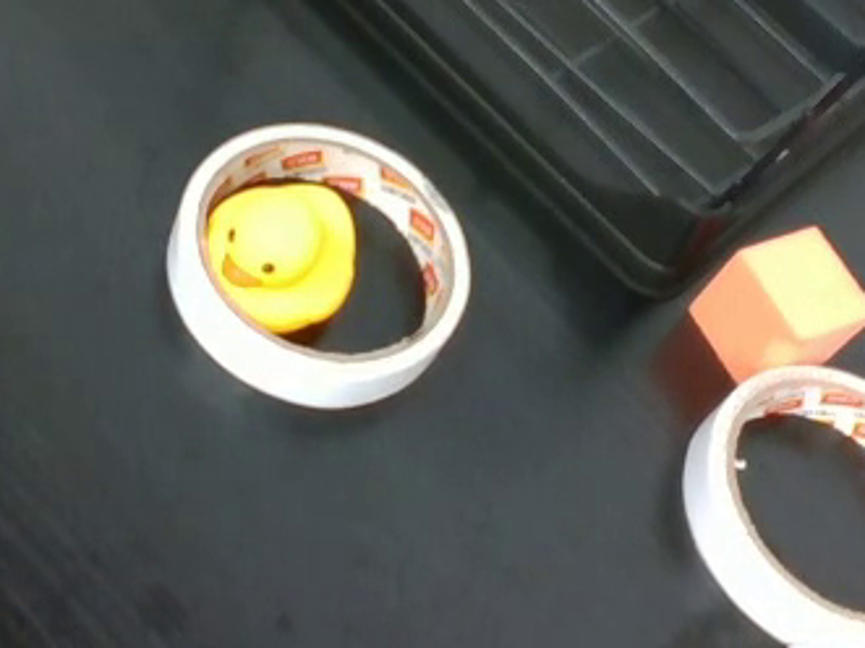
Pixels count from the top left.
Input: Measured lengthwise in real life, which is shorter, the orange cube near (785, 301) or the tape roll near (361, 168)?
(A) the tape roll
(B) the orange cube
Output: (B) the orange cube
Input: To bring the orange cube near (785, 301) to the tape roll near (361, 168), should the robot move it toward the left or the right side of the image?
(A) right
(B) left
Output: (B) left
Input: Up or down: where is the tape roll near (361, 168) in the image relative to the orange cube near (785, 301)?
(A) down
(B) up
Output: (B) up
